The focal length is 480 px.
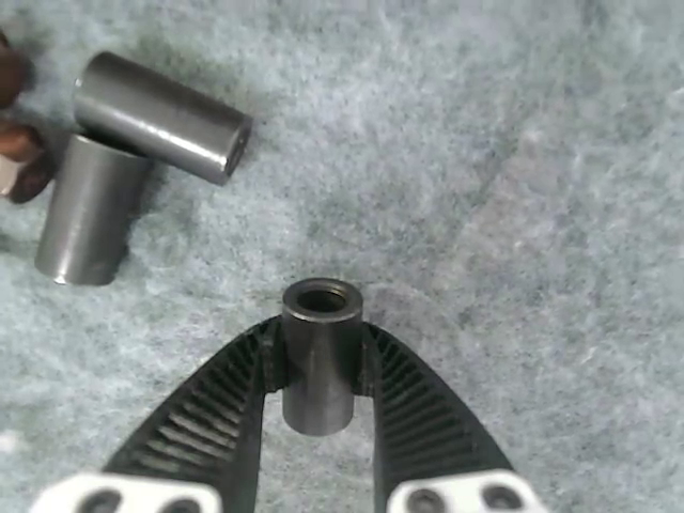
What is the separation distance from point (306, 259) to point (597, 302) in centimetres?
8.0

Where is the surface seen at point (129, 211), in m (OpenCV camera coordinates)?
(-0.051, -0.010, 0.119)

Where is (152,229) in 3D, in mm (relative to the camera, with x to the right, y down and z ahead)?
(-49, -6, 128)

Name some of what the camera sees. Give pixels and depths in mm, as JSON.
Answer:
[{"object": "dark sleeve", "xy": [319, 364], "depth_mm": 112}]

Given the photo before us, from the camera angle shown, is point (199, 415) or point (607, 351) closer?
point (199, 415)

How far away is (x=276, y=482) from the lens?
14.9cm

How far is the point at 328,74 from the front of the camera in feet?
0.383

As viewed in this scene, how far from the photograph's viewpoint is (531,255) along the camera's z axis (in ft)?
0.422

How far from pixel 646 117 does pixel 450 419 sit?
0.088 metres

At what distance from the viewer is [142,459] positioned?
0.082 meters

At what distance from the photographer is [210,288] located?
0.132 meters

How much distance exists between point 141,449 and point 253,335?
0.127 ft

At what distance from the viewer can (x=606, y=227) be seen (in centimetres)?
12.6

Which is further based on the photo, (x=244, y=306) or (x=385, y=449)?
(x=244, y=306)

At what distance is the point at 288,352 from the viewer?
0.378 ft

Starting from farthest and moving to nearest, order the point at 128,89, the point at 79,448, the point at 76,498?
the point at 79,448 > the point at 128,89 > the point at 76,498

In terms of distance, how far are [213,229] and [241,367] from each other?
0.039 m

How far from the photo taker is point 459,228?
127mm
